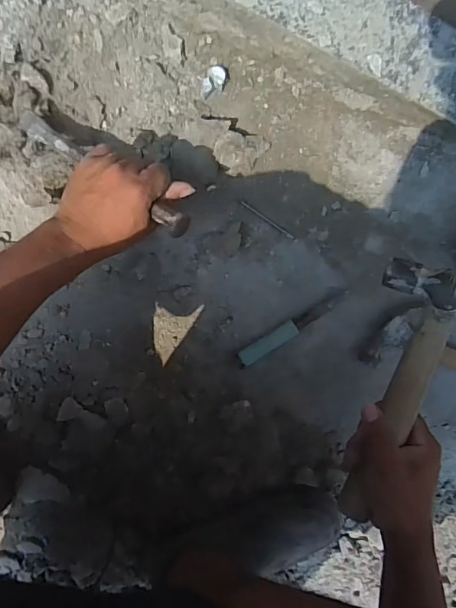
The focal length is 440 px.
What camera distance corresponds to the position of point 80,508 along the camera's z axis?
589 millimetres

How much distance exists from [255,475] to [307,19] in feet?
1.70

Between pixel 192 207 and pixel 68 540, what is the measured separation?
0.48m

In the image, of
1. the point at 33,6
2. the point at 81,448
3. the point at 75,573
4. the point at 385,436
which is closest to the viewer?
the point at 385,436

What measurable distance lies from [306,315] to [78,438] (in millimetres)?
329

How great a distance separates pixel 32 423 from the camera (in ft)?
1.85

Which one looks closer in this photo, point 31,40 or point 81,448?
point 31,40

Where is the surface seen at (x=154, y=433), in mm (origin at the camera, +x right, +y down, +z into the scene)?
(-92, 163, 549)

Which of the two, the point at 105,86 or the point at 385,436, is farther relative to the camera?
the point at 105,86

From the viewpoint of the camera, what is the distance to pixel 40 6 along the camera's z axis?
458mm

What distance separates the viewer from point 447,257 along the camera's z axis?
521mm

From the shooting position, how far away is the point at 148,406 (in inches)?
21.53

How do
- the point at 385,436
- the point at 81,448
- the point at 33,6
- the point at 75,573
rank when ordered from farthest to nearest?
1. the point at 75,573
2. the point at 81,448
3. the point at 33,6
4. the point at 385,436

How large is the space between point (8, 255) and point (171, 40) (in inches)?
11.65

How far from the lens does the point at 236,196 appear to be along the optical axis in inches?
20.17

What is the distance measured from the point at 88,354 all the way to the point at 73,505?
218 millimetres

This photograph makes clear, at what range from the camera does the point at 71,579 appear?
0.62 m

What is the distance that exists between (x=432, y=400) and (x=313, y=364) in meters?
0.16

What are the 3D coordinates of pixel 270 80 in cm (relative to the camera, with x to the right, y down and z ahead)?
(4.7, -24.8, 48.7)

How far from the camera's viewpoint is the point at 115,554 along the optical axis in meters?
0.62

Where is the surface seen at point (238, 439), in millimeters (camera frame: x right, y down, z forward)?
(14, 178, 578)

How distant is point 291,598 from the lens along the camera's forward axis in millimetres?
359

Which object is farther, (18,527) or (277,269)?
(18,527)
